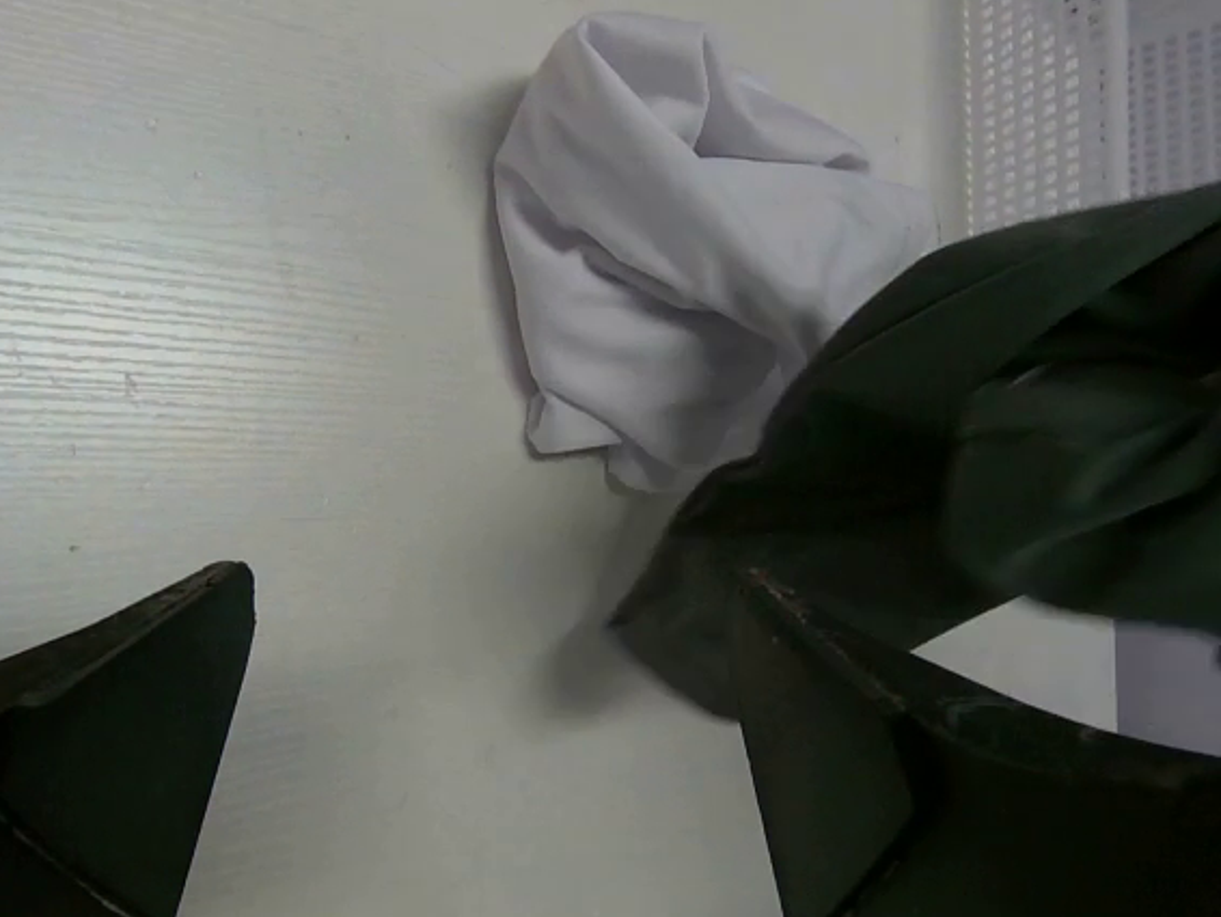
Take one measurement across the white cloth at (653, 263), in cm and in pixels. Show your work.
Real size: about 15.7 cm
Edges: (527, 430), (777, 100)
Apparent size = sqrt((777 - 527)^2 + (430 - 100)^2) = 414 px
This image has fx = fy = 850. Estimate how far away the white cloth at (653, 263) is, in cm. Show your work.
Depth = focal length * real size / apparent size = 850 * 15.7 / 414 = 32.2 cm
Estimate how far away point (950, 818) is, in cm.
7.1
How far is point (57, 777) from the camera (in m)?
0.088
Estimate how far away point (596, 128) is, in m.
0.293
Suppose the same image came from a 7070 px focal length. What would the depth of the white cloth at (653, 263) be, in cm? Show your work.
Depth = focal length * real size / apparent size = 7070 * 15.7 / 414 = 268.1 cm
